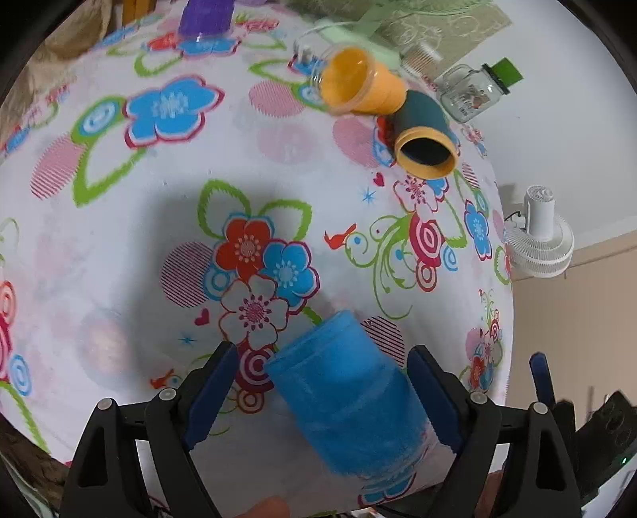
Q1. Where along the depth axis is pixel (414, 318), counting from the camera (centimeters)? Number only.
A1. 19.2

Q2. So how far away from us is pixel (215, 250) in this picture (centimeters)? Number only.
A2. 13.4

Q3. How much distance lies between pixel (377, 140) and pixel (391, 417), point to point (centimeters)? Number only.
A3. 24.0

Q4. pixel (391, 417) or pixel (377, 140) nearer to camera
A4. pixel (391, 417)

